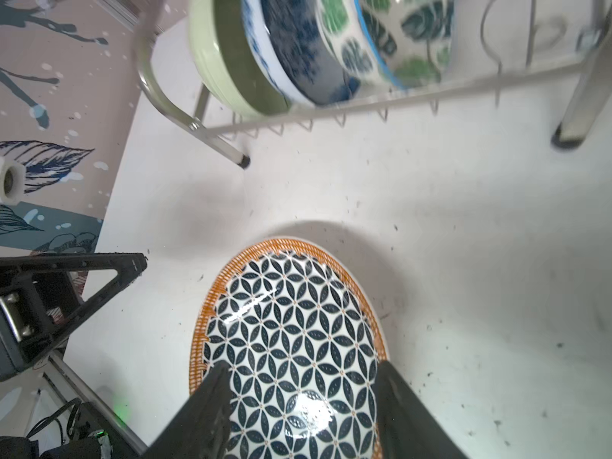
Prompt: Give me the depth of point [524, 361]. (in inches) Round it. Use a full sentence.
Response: Point [524, 361] appears at a camera distance of 6 inches.

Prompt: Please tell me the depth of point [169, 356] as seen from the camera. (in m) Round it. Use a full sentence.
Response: Point [169, 356] has a depth from the camera of 0.34 meters.

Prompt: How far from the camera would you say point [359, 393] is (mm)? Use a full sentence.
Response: The z-distance from the camera to point [359, 393] is 194 millimeters.

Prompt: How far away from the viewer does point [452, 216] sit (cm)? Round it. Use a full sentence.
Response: Seen from the camera, point [452, 216] lies at a depth of 20 centimeters.

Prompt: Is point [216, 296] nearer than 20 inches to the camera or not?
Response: Yes

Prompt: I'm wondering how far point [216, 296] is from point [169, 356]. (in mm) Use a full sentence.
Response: The estimated distance from point [216, 296] to point [169, 356] is 145 millimeters.

